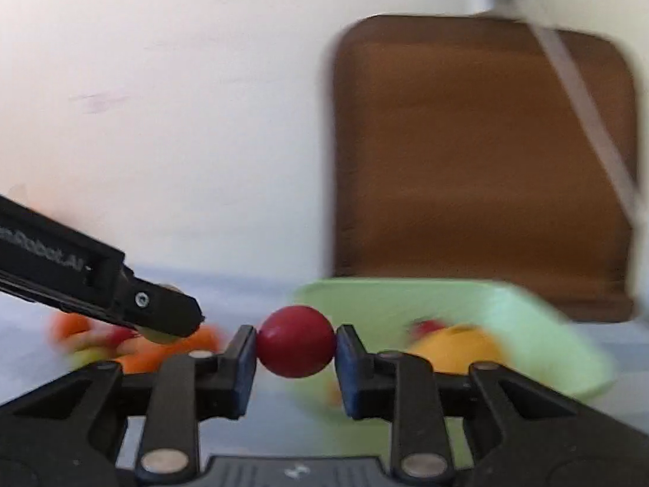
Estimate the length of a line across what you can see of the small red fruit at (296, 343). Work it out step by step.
Physical size ~ 2.2 cm
Endpoints: (296, 305), (296, 378)
Size in the image = 378 - 305 = 73 px
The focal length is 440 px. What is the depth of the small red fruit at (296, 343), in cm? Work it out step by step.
Distance from the camera = focal length * physical size / size in the image = 440 * 2.2 / 73 = 13.3 cm
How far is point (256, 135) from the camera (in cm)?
50.2
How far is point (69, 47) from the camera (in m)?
0.530
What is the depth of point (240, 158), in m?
0.512
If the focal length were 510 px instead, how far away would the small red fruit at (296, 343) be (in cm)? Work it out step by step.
Distance from the camera = focal length * physical size / size in the image = 510 * 2.2 / 73 = 15.4 cm
